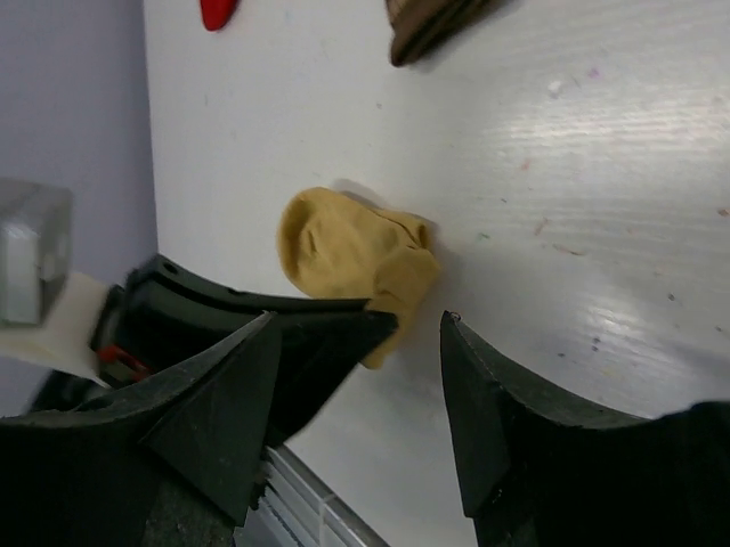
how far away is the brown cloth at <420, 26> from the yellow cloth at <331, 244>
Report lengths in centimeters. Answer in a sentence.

The distance from the yellow cloth at <331, 244> to the brown cloth at <420, 26> is 13.4 centimetres.

